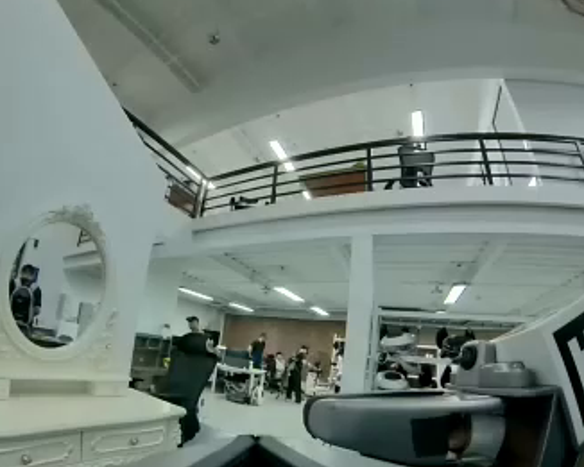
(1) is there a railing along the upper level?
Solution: yes, a dark one
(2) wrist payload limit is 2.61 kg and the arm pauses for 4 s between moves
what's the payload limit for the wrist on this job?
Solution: the wrist payload limit is 2.61 kg.
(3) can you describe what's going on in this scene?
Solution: it's a big, bright indoor workspace with a white ceiling and an upper level edged by a dark railing. a white vanity with an ornate mirror stands on the left, and several people are around desks and equipment in the background. some dark grey and black equipment fills the lower right up close.
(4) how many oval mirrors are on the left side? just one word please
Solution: one
(5) How much distance separates the camera from the point at (72,280)? I need it in feet. No need to be exact.
Solution: 3 feet
